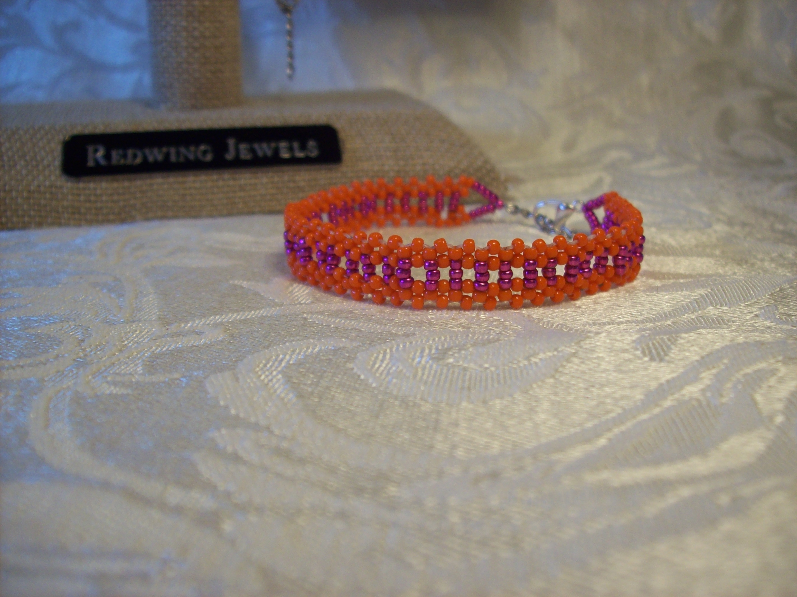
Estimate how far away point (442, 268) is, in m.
0.142
